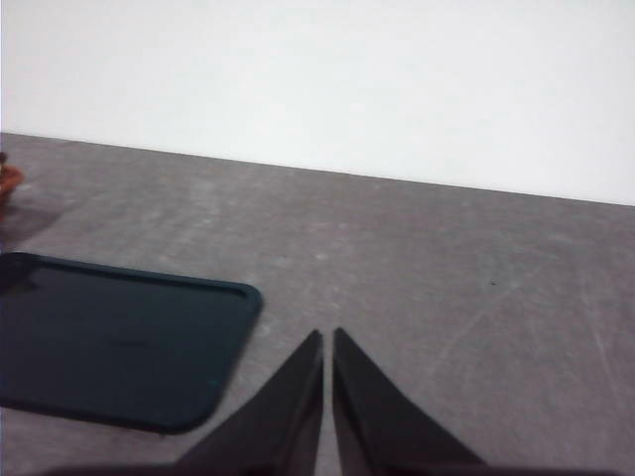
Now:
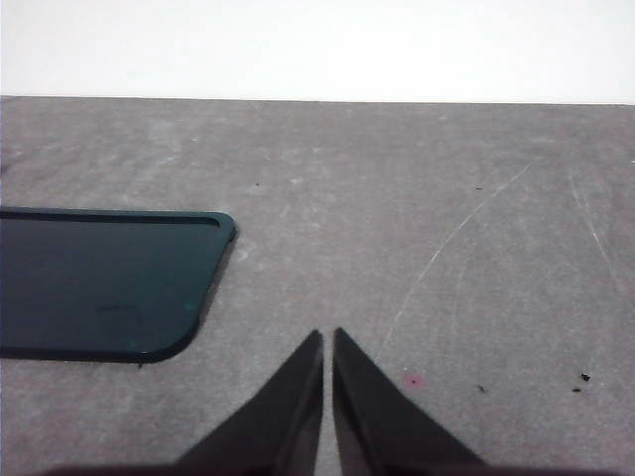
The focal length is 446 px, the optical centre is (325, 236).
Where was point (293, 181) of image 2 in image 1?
[318, 257]
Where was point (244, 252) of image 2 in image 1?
[267, 327]
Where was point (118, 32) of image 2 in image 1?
[173, 96]
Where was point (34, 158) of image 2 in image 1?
[84, 208]
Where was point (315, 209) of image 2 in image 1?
[335, 289]
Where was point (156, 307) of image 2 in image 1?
[182, 378]
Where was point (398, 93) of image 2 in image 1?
[424, 175]
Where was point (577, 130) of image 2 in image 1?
[594, 230]
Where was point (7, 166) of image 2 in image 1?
[58, 214]
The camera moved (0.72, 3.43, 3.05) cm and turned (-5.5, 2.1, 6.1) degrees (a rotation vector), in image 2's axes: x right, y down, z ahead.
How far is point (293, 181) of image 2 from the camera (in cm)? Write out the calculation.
Same point in image 1: (318, 257)
Lens distortion: small
Without the rotation = (318, 257) rotated by (5.5, -2.1, -6.1) degrees = (302, 216)
Parallax in y = 216 − 181 = 35 px
Pixels from centre = 216 − 236 = -20 px
Depth = (focal length × move down − pixels from centre × move ahead) ÷ parallax = (446 × 3.43 − (-20) × 3.05) ÷ 35 = (1529.78 − (-61)) ÷ 35 = 1590.78 ÷ 35 = 45.5 cm
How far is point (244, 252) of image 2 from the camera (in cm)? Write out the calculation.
Same point in image 1: (267, 327)
Lens distortion: small
Without the rotation = (267, 327) rotated by (5.5, -2.1, -6.1) degrees = (259, 290)
Parallax in y = 290 − 252 = 38 px
Pixels from centre = 290 − 236 = 54 px
Depth = (focal length × move down − pixels from centre × move ahead) ÷ parallax = (446 × 3.43 − 54 × 3.05) ÷ 38 = (1529.78 − 164.7) ÷ 38 = 1365.08 ÷ 38 = 35.9 cm
